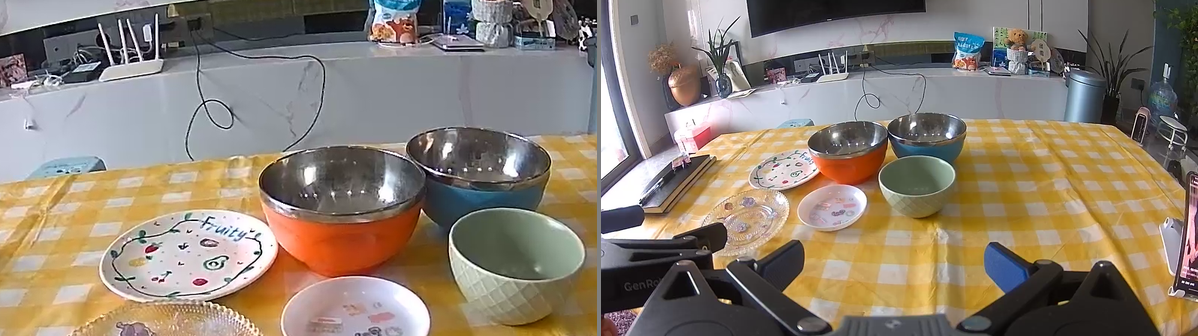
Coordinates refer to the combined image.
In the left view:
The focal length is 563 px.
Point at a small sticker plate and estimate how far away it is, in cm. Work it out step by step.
Pixel: (355, 323)
Edge pixels: (280, 325), (430, 325)
Apparent span = 430 - 280 = 150 px
Real span ~ 10.1 cm
Distance from the camera = focal length * real span / apparent span = 563 * 10.1 / 150 = 37.9 cm
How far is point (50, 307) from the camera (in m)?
0.45
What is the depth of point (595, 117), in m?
1.52
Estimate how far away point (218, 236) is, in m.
0.51
